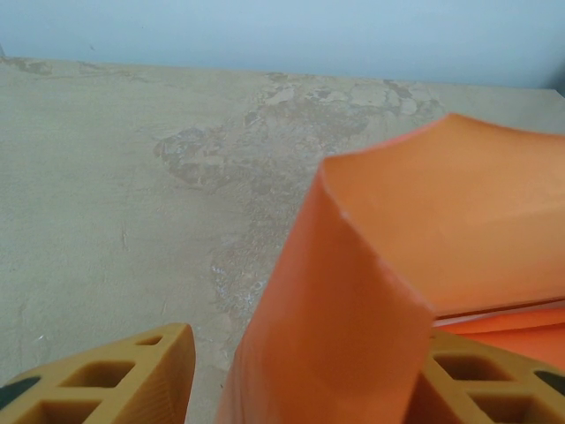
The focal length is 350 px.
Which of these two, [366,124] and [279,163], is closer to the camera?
[279,163]

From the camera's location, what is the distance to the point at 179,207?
11.45 inches

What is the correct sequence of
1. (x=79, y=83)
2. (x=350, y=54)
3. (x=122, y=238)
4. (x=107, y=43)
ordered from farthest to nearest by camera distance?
1. (x=350, y=54)
2. (x=107, y=43)
3. (x=79, y=83)
4. (x=122, y=238)

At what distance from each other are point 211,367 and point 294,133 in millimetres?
252

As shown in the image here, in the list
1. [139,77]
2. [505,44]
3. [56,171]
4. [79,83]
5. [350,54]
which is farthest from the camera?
[505,44]

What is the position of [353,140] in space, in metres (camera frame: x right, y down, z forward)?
(0.085, -0.080, 0.394)

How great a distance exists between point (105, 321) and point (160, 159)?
153mm

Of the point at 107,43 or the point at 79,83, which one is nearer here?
the point at 79,83

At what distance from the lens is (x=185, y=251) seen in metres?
0.267

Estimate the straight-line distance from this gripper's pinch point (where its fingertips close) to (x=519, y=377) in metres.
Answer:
0.054

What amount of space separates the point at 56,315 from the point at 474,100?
578mm

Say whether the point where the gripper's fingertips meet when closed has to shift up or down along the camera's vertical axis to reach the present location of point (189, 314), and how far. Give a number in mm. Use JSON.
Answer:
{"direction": "down", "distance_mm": 38}

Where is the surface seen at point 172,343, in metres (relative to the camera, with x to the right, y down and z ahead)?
(-0.024, 0.031, 0.079)

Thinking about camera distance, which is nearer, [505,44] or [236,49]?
[236,49]

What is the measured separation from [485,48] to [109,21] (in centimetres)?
56.6

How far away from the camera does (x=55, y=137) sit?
1.018 feet

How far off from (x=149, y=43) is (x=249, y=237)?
31.1 cm

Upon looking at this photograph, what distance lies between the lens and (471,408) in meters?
0.054

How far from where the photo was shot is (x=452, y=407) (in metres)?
0.054

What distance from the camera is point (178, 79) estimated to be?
401 mm

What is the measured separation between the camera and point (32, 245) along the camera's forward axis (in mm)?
246

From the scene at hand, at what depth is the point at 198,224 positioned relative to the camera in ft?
0.931

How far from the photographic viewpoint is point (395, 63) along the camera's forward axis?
21.30 inches

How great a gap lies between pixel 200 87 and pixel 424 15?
34.1 cm

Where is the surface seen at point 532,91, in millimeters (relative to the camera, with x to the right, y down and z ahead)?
(427, -199, 573)

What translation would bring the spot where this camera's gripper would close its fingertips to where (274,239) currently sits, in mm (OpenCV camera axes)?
(-4, -9, 195)

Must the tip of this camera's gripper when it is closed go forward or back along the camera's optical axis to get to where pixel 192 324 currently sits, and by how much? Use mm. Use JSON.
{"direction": "forward", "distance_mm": 140}
